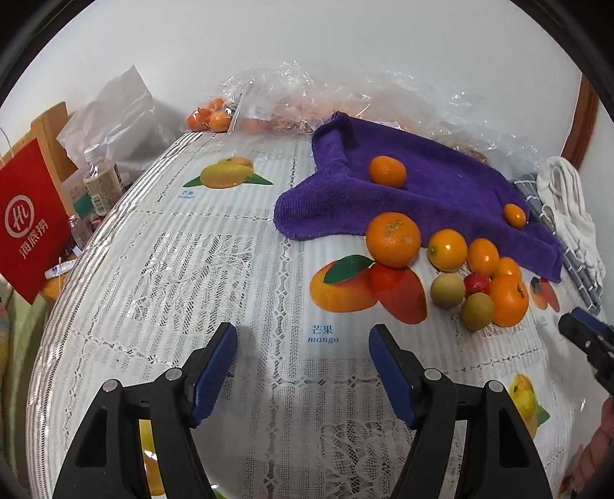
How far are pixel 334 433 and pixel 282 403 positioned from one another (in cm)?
3.0

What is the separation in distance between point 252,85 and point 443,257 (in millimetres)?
331

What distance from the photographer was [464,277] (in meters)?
0.157

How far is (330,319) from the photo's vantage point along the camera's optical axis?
0.134 meters

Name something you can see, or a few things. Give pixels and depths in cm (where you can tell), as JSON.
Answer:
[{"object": "bottle", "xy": [102, 184]}, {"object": "purple towel", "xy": [441, 192], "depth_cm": 24.7}, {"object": "red paper bag", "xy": [27, 223]}]

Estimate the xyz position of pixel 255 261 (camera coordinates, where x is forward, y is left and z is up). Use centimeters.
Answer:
(15.4, 3.2, 0.3)

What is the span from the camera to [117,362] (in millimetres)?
96

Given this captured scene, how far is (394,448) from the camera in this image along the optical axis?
0.086m

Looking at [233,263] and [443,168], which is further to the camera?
[443,168]

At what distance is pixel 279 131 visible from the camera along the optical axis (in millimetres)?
292

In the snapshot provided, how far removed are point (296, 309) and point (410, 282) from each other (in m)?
0.085

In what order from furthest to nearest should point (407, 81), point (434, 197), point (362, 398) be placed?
point (407, 81) > point (434, 197) > point (362, 398)

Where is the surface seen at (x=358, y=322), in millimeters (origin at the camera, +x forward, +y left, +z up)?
(134, -32, -33)

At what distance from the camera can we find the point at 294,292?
14.3cm

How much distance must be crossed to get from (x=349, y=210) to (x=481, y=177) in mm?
330

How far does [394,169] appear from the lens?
0.677ft

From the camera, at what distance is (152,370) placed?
99 mm

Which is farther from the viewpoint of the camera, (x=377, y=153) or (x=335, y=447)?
(x=377, y=153)
